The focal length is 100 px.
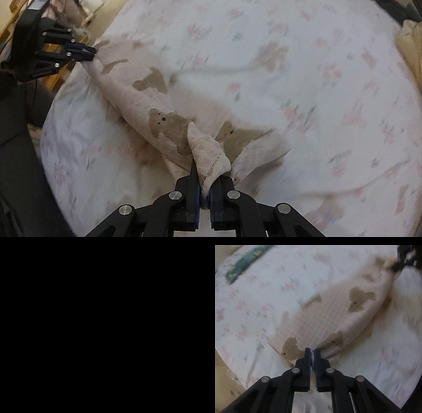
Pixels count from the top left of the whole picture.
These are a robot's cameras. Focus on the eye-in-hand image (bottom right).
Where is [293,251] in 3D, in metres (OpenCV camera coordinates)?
(-0.094, -0.317, 0.294)

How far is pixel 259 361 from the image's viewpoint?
184mm

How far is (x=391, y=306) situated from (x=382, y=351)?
0.112m

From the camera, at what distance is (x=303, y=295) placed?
0.227 m

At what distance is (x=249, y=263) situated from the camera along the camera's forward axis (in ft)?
0.941

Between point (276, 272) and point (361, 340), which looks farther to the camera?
point (276, 272)

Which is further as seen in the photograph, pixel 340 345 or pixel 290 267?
pixel 290 267

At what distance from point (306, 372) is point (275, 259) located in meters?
0.410

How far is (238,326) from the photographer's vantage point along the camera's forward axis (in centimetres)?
22.1

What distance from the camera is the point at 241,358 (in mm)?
189

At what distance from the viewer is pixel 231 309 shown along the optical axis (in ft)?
0.796

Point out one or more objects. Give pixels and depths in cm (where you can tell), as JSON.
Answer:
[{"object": "floral sheet", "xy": [262, 296], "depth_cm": 24.3}, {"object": "pants", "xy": [342, 313]}]

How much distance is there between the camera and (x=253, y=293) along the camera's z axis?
0.251 meters

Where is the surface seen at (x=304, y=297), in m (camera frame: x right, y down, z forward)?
(-0.033, -0.075, 0.225)

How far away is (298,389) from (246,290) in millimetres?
359

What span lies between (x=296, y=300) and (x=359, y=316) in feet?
0.499

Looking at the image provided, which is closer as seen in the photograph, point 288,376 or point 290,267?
point 288,376

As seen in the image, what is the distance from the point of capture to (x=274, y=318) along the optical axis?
216 mm
